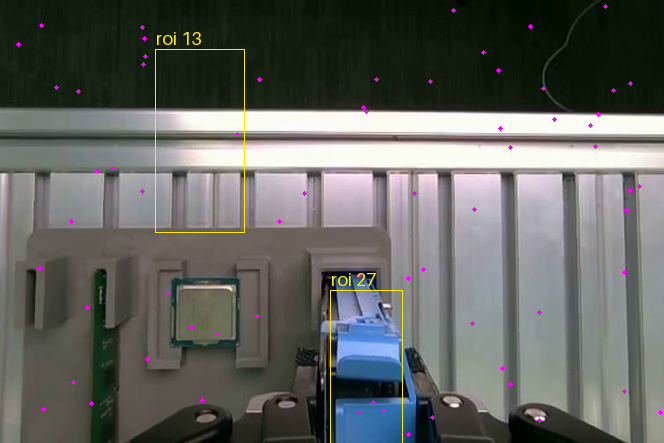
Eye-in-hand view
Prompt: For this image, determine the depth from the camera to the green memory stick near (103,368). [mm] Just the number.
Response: 245

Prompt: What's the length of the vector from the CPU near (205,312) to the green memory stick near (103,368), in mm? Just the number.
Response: 60

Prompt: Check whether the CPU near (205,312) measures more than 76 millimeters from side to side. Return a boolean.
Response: False

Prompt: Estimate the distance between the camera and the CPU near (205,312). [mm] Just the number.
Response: 253

